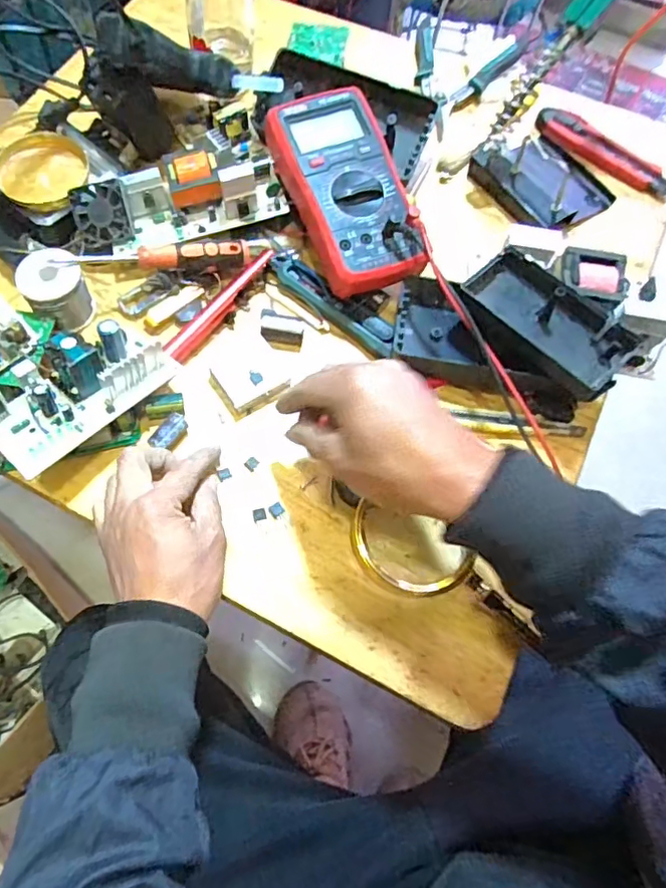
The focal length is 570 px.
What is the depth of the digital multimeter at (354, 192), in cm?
49.7
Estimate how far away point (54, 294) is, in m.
0.474
